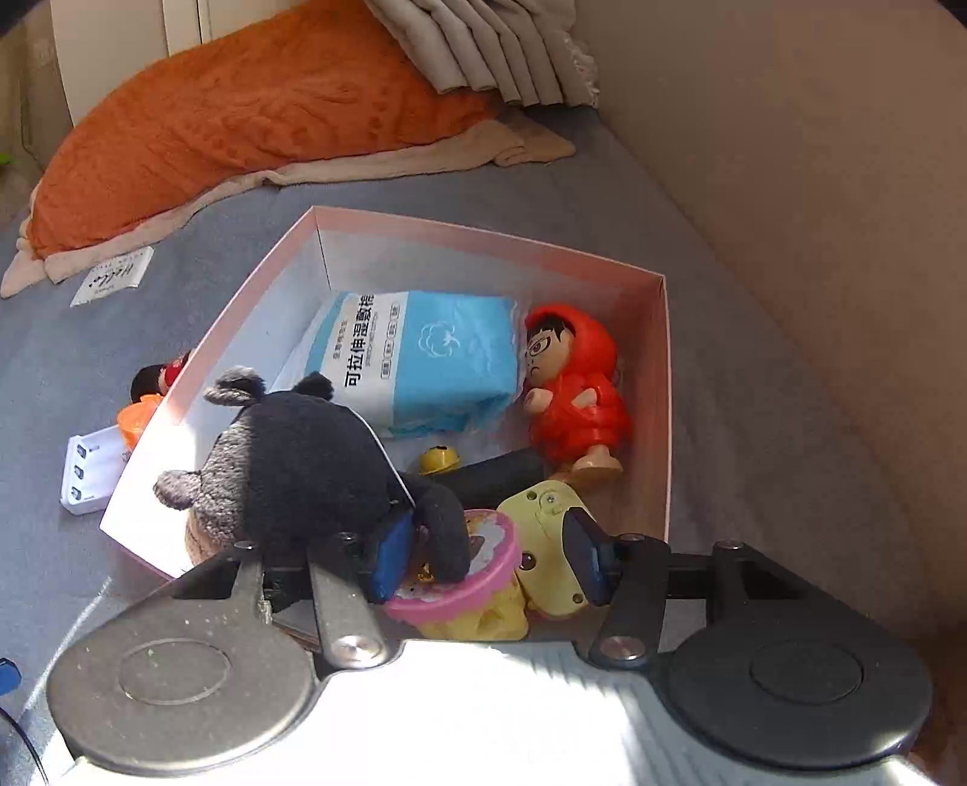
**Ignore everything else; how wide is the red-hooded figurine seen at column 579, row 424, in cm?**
3.9 cm

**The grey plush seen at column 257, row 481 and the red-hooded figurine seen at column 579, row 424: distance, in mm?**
About 124 mm apart.

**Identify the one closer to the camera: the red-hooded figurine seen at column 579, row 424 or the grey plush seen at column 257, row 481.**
It's the grey plush.

